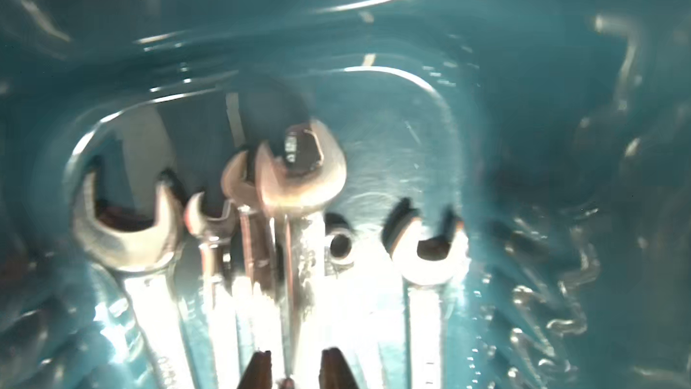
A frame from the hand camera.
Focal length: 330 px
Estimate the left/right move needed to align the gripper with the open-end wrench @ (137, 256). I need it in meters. Left by 0.053 meters
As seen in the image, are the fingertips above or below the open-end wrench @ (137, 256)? Below
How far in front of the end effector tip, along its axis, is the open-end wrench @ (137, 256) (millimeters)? Roughly 23 millimeters
